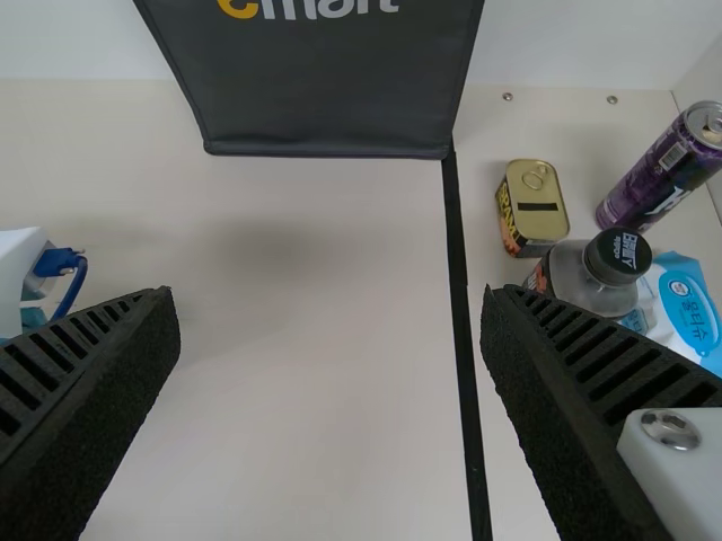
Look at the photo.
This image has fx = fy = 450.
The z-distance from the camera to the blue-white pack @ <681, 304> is 415 millimetres.
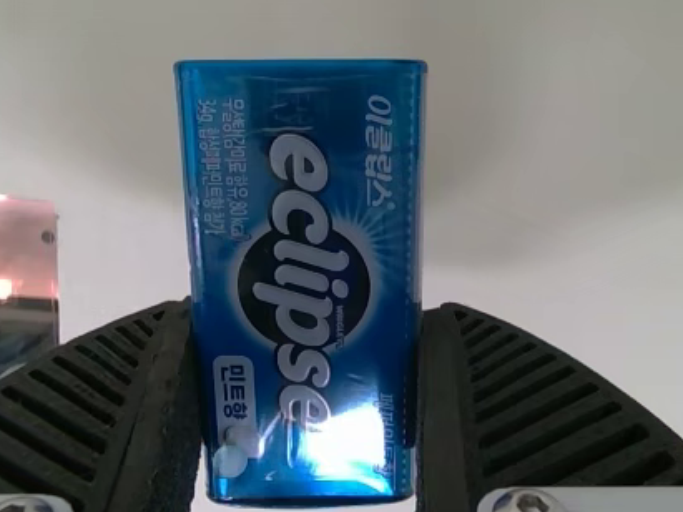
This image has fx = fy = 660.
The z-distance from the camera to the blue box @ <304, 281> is 103 millimetres.
